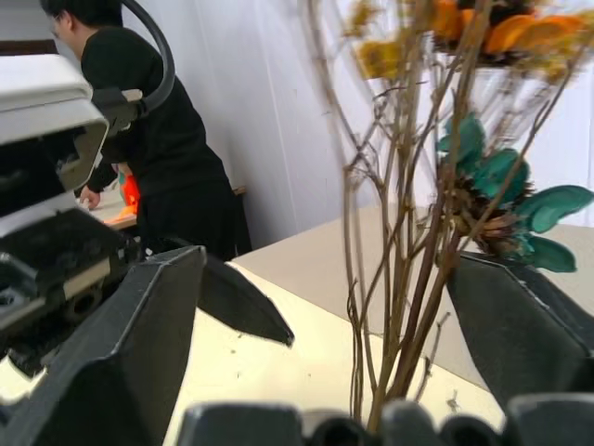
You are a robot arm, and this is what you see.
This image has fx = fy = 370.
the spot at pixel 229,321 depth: 150 millimetres
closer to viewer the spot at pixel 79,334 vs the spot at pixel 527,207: the spot at pixel 79,334
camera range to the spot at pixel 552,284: 72 millimetres
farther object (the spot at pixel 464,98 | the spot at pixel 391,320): the spot at pixel 391,320
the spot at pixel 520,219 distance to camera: 92 millimetres
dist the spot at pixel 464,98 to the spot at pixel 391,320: 70 millimetres
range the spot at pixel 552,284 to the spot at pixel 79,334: 89 millimetres
